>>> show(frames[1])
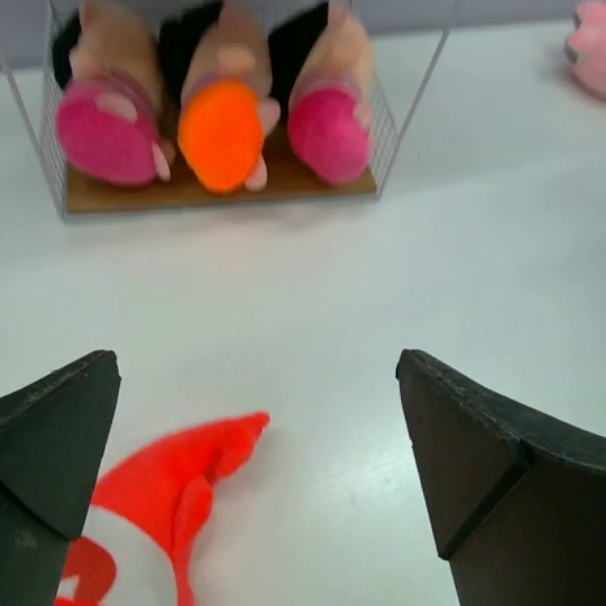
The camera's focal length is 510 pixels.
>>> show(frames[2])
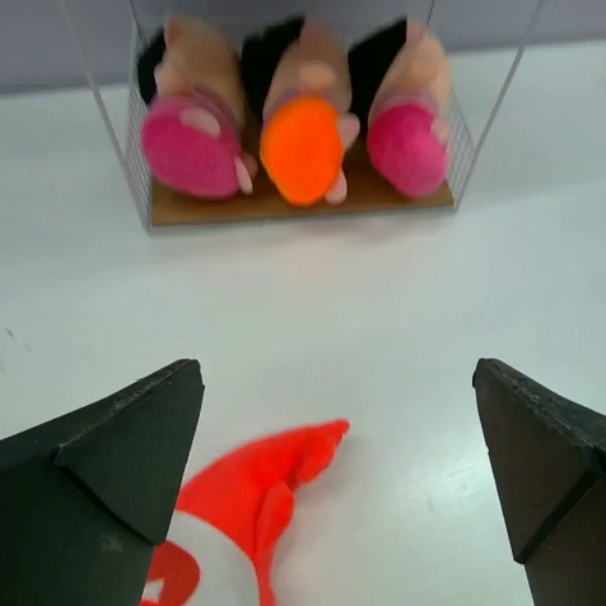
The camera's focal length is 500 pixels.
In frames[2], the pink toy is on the left.
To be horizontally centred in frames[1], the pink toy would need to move right.
